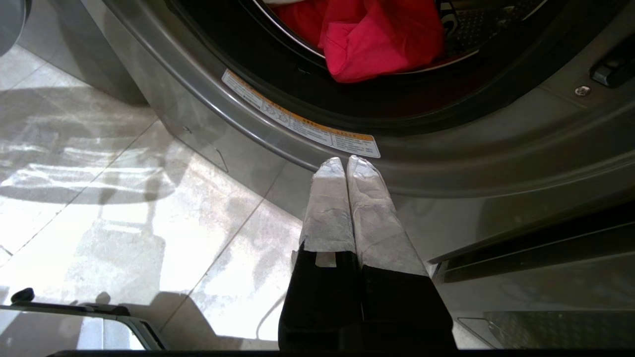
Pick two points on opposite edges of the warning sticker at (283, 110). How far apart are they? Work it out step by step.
True size ≈ 24.2 cm
Endpoints: (226, 84), (380, 155)
Size in pixels = √((380 − 226)² + (155 − 84)²) = 170 px
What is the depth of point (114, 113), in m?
0.79
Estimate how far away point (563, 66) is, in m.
0.22
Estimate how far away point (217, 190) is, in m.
0.74
